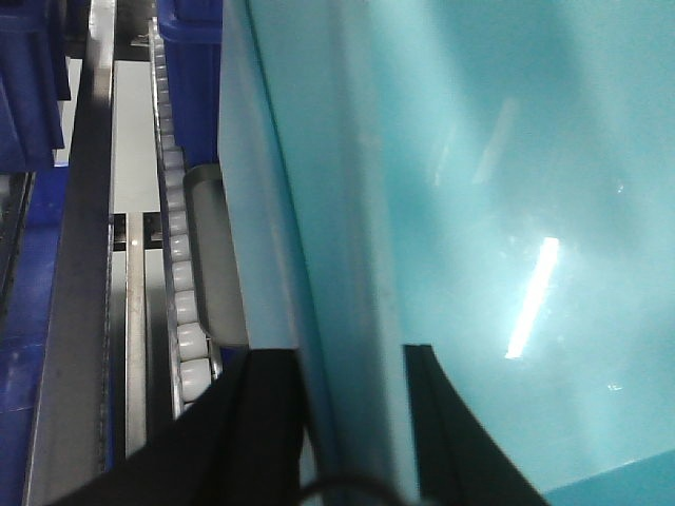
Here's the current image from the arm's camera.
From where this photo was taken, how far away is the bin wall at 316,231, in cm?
9.8cm.

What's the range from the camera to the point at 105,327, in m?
0.394m.

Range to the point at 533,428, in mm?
210mm.

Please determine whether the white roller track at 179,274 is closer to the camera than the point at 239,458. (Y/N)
N.

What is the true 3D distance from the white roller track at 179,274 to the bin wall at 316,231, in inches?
16.8in.

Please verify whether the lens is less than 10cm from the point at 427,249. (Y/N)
N.

